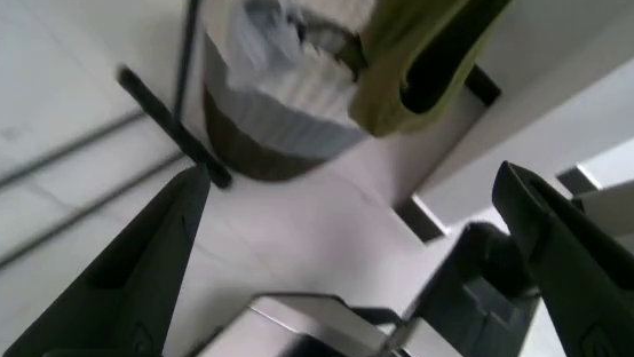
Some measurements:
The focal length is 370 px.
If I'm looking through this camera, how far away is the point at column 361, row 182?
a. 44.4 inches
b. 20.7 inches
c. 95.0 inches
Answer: a
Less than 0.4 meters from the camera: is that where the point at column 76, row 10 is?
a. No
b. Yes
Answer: a
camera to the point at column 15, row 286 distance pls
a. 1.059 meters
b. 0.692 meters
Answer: b
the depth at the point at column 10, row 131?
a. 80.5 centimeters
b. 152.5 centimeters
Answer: a
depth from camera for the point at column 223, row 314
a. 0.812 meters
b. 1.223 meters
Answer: a
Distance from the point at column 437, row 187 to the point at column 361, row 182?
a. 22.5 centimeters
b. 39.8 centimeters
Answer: a
